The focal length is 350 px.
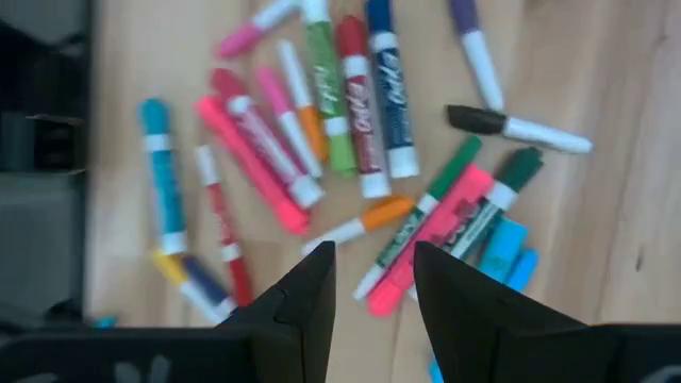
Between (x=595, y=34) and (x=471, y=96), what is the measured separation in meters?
0.077

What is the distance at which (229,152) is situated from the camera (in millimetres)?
262

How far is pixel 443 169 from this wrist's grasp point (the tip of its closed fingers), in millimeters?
136

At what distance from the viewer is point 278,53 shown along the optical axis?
9.69 inches

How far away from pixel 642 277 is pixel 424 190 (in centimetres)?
14.2

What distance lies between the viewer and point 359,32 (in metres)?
0.221

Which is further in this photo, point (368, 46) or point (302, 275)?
point (368, 46)

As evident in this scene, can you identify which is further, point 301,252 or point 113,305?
point 113,305

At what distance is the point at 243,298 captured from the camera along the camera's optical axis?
265 mm

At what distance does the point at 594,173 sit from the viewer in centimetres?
21.1

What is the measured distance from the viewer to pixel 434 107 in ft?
0.747

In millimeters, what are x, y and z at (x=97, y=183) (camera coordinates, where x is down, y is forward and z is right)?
(-9, 290, -206)

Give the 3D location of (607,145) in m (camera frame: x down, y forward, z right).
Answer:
(-0.030, 0.208, 0.162)

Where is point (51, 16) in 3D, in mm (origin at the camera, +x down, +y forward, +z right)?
(-145, 279, -235)

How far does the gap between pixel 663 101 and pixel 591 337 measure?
0.780 ft

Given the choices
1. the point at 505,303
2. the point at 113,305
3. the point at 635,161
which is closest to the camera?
the point at 505,303

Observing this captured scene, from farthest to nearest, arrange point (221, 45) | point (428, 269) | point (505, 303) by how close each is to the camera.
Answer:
point (221, 45) → point (428, 269) → point (505, 303)

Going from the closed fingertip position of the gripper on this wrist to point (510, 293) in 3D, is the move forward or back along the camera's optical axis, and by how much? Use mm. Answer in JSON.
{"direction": "back", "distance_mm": 40}

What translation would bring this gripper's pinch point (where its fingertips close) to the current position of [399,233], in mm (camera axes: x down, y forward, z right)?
(8, 121, 29)

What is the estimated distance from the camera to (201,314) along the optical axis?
279 mm

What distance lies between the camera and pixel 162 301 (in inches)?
11.27

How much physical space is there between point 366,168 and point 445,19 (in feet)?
0.357

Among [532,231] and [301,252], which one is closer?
[532,231]

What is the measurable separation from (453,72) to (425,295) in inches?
6.92

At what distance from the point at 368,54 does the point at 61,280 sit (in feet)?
1.076

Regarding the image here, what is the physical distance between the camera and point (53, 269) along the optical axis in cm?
30.7

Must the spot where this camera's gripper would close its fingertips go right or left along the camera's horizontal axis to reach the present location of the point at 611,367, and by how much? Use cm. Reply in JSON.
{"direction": "right", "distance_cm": 1.9}
